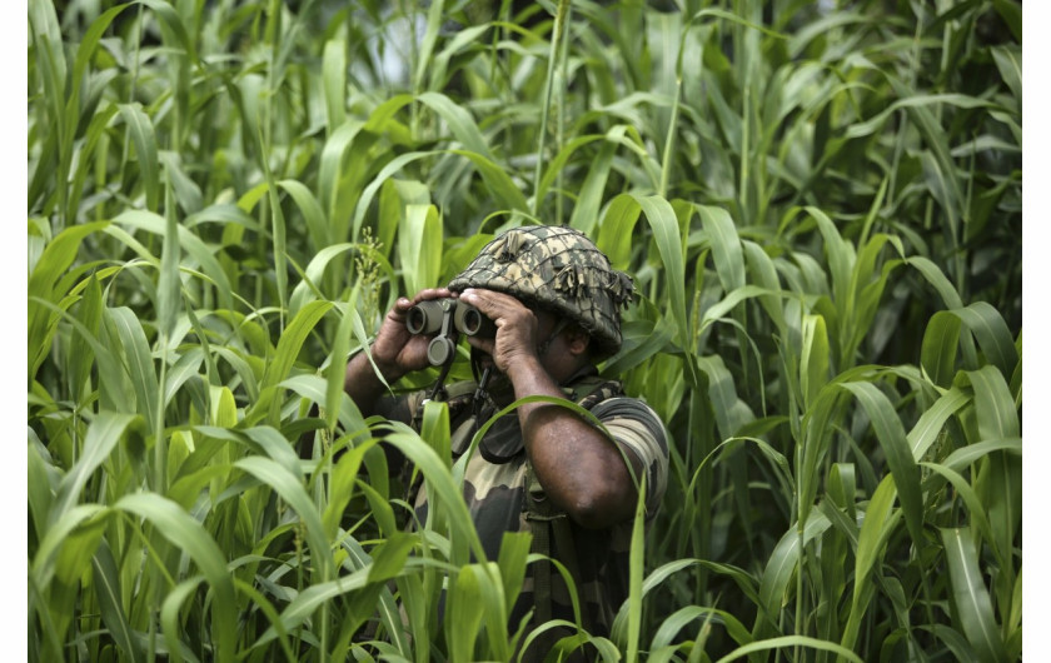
Let me know the depth of the camouflage helmet located at 554,278. Measure in m.
2.65 m
If I'm looking through this camera, how far away is the man in camouflage located at 541,437 (m)?
2.52 m
Let me know the depth of the binoculars located at 447,325. Measure in m.
2.65 m
Depth to the tactical vest located at 534,492, please. Measure in m.
2.57 m
Tell me whether the spot at pixel 383,123 is closer to the camera than the spot at pixel 546,478.
no
How far is the binoculars located at 447,325 located from the camouflage helmet located at 554,278 (m)?
0.20 m
Work out how far the spot at pixel 952,182 is from the camera's viewpoint. Measure in m.
3.47 m
